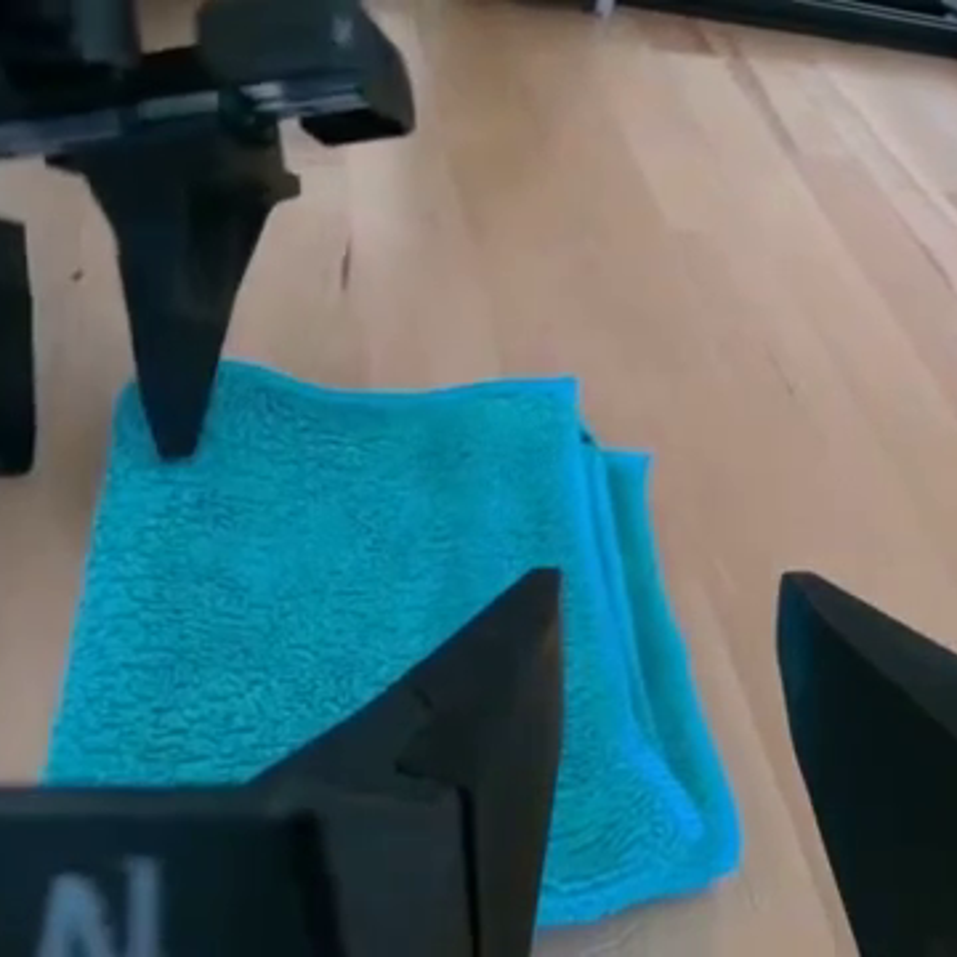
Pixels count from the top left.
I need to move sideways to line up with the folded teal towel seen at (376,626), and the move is 0.070 m left.
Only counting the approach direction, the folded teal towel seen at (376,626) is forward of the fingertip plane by 0.098 m.
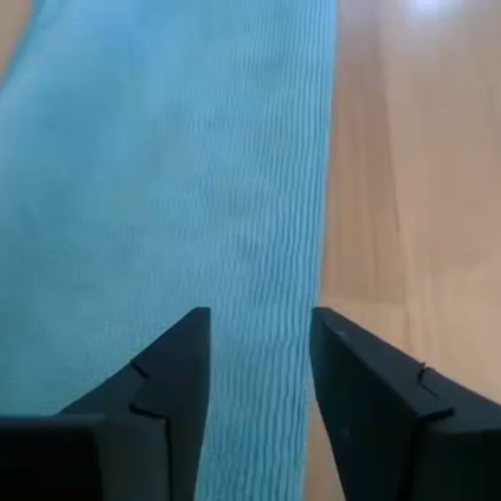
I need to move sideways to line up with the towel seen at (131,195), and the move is 0.043 m left.
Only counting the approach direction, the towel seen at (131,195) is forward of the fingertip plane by 0.067 m.
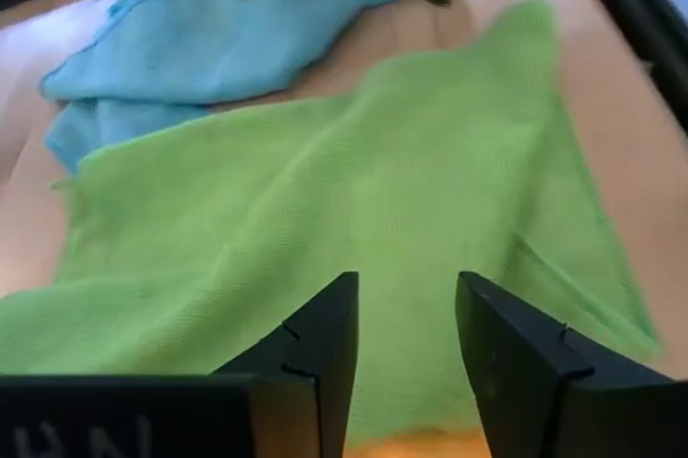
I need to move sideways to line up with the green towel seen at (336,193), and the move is 0.026 m left.
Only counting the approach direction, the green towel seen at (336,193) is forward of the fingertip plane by 0.117 m.
